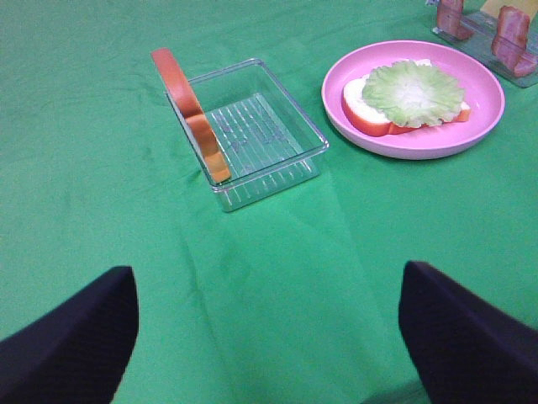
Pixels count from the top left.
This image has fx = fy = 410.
fingertip approach offset of the plate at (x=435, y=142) = 364 mm
hand lateral shift for the plate = 200 mm right
